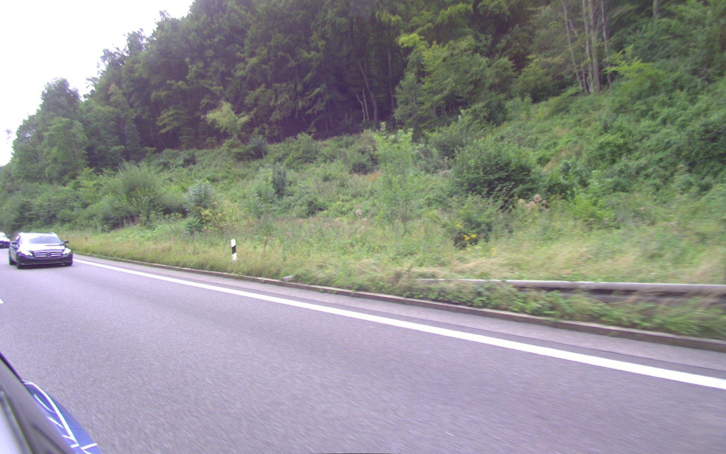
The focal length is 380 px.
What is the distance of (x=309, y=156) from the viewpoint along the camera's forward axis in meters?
62.4

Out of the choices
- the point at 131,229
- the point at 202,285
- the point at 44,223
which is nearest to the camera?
the point at 202,285

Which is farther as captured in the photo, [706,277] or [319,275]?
[319,275]

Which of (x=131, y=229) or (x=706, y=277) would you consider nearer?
(x=706, y=277)

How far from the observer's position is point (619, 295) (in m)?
5.43

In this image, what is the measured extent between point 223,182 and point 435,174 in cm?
3835

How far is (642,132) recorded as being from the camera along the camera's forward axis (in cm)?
2623

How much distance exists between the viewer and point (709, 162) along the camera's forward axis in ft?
68.1

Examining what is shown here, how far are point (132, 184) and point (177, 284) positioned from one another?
120 ft

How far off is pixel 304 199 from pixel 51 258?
18.6 meters

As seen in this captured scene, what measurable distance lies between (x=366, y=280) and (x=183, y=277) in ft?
22.7

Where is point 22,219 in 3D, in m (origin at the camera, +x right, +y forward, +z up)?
(-50.76, 57.24, 0.95)

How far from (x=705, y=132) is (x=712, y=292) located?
22500 millimetres

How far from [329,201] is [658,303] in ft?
101

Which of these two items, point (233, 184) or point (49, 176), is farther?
point (49, 176)

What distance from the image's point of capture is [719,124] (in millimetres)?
20359

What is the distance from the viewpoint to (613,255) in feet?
26.2

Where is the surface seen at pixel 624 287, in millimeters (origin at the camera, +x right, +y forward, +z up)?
(3841, 5428, -864)

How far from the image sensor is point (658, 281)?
5.15 metres

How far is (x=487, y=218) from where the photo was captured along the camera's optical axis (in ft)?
37.5

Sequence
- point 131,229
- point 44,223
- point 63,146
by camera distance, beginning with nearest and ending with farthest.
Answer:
point 131,229
point 44,223
point 63,146

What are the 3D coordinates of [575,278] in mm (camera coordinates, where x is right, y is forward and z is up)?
(3346, 5790, -784)

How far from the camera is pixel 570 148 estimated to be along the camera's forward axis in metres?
30.2
